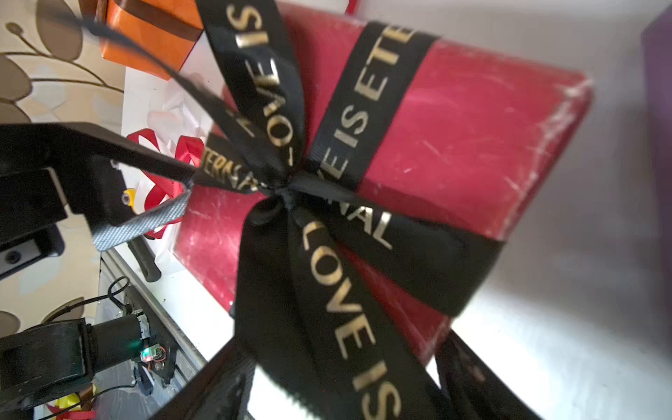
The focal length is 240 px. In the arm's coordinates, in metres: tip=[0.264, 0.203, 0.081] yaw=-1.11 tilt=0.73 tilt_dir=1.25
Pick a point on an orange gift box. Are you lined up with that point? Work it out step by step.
Orange gift box: at (162, 23)
Going straight down, the gripper lands at: (403, 288)
Offset right in the image ≈ -0.288 m
Offset up in the image ≈ 0.261 m
Image right, in the arm's axes = (cos(yaw), sin(yaw)) = (cos(-1.11), sin(-1.11)) = (0.445, -0.896)
Image up, in the arm's axes = (-sin(yaw), cos(yaw)) = (0.896, 0.445)
Move = offset right × image right + offset up × image up = -0.288 × (0.445, -0.896) + 0.261 × (0.896, 0.445) = (0.106, 0.374) m
New position = tip + move = (0.264, 0.203) + (0.106, 0.374) = (0.370, 0.577) m
Distance to move = √(0.106² + 0.374²) = 0.389 m
Lined up (within 0.02 m)? 0.389 ≥ 0.02, so no
